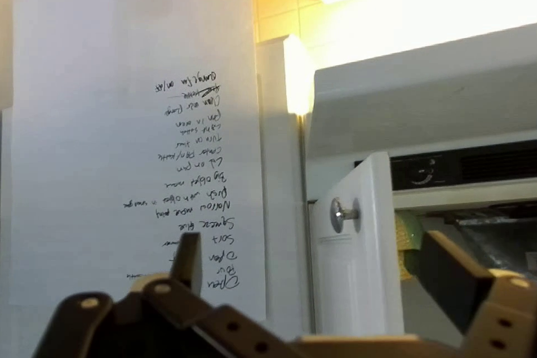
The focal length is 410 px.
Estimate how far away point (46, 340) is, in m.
0.094
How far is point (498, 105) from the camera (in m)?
0.510
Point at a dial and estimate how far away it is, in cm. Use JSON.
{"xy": [422, 170], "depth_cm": 60.0}
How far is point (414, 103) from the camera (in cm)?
51.7
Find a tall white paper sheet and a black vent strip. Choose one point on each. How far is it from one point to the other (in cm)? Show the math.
Tall white paper sheet: at (100, 188), depth ≈ 85.2 cm
Black vent strip: at (505, 163), depth ≈ 56.0 cm
Gap across the image ≈ 65.4 cm
Depth gap = 85.2 - 56.0 = 29.2 cm
Straight-line distance = sqrt(gap across the image^2 + depth gap^2) = sqrt(65.4^2 + 29.2^2) = 71.6 cm
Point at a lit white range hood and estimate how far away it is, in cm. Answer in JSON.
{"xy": [451, 105], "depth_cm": 51.4}
